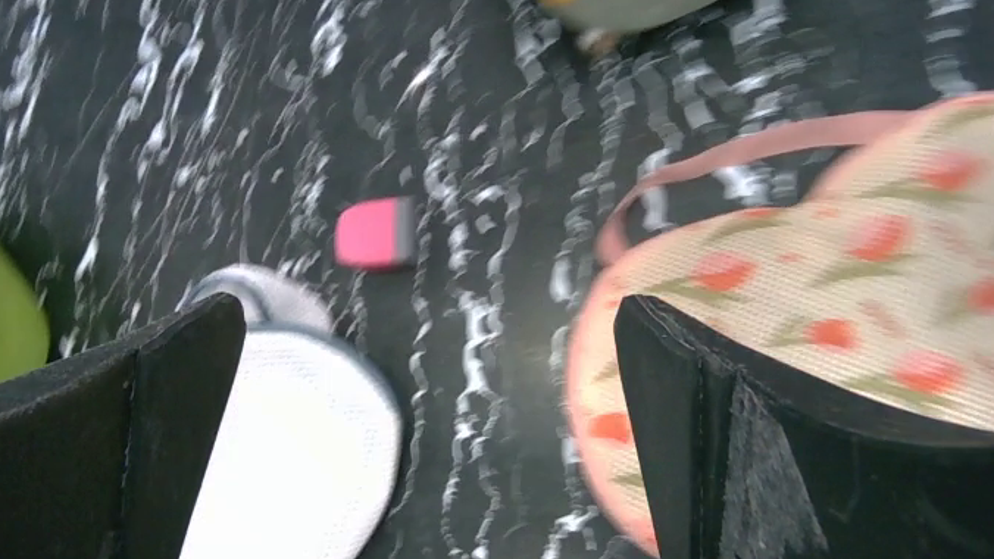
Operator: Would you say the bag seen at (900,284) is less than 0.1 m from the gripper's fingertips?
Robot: No.
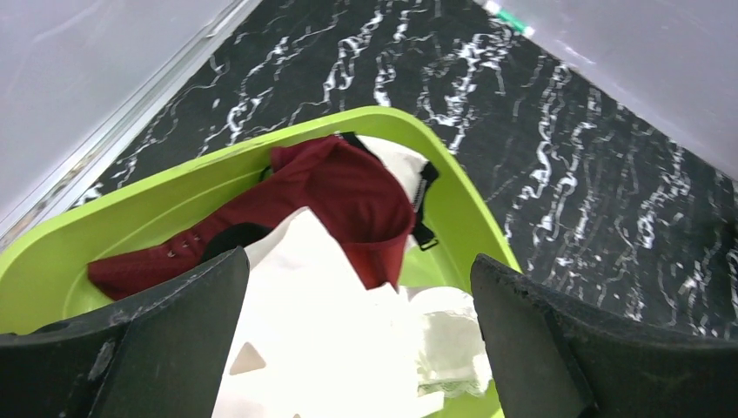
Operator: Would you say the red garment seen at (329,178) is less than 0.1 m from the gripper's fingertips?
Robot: No.
